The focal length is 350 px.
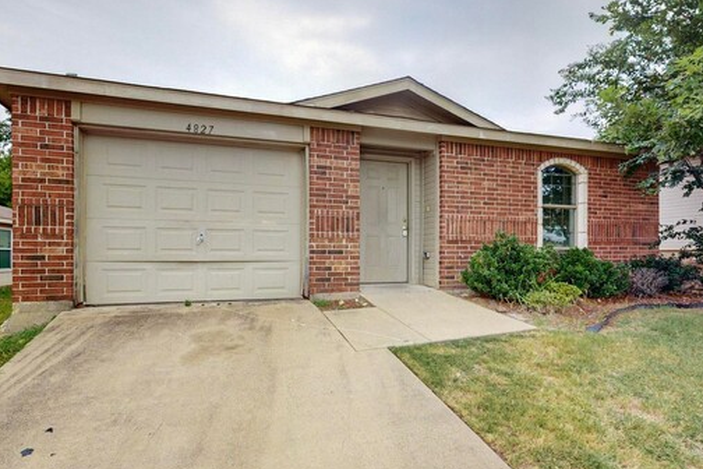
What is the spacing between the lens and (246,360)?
3.16m

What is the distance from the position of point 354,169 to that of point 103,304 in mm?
4076

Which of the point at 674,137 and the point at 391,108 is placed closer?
the point at 674,137

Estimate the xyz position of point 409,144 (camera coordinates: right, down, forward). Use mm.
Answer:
(1000, -1561, 6300)

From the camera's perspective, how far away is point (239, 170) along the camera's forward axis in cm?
522

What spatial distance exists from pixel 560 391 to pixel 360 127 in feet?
14.5

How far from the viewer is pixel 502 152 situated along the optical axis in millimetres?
6692

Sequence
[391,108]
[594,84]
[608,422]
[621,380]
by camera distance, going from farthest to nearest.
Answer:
1. [594,84]
2. [391,108]
3. [621,380]
4. [608,422]

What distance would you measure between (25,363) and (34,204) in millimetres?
2214

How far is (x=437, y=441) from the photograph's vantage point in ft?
6.90

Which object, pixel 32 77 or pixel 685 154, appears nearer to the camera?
pixel 32 77

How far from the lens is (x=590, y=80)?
11.2 meters

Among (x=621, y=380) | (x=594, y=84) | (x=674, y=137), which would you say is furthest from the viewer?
(x=594, y=84)

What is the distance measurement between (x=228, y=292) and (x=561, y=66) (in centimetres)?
1228

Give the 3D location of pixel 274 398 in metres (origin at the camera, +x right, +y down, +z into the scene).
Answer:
(-0.58, 1.22, 2.53)

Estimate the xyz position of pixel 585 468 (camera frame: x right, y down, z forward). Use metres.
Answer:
(1.27, 1.28, 1.90)

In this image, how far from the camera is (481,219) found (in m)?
6.47

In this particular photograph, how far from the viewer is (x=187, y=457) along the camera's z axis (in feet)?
6.21

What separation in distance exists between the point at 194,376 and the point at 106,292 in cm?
272

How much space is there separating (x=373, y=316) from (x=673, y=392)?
287 cm

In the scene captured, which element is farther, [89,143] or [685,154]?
[685,154]

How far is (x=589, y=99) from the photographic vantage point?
11.8 meters

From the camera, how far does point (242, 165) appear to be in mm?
5239
